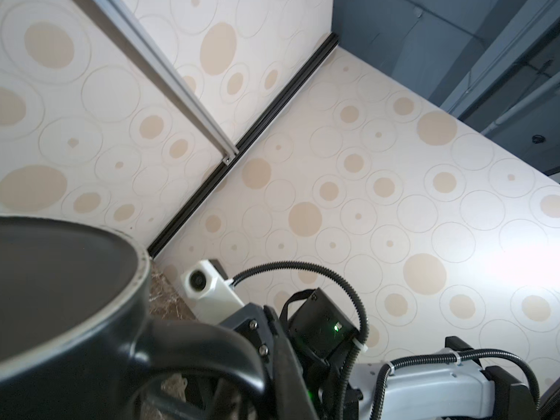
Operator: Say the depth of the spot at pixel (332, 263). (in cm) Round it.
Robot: 76 centimetres
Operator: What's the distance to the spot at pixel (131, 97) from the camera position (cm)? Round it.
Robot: 46 centimetres
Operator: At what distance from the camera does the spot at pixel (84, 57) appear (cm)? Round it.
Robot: 36 centimetres
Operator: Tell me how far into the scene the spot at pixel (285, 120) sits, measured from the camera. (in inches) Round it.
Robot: 34 inches
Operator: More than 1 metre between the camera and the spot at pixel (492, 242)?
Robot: no
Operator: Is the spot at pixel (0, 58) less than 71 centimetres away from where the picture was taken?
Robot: yes
